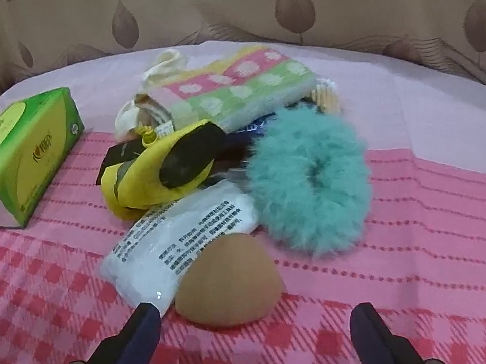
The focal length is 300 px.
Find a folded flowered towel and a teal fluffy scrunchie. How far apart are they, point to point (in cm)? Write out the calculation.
Folded flowered towel: pixel (243, 96), depth ≈ 17.8 cm
Teal fluffy scrunchie: pixel (311, 184), depth ≈ 16.1 cm
Offset in the image plane ≈ 7.0 cm
Depth offset = 17.8 - 16.1 = 1.7 cm
Distance = √(offset in the image plane² + depth offset²) = √(7.0² + 1.7²) = 7.2 cm
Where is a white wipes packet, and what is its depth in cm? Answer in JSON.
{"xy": [179, 237], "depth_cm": 16.1}
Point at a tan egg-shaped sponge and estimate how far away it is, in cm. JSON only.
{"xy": [230, 281], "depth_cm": 13.3}
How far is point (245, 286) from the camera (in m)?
0.133
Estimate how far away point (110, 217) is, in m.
0.199
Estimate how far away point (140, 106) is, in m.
0.171
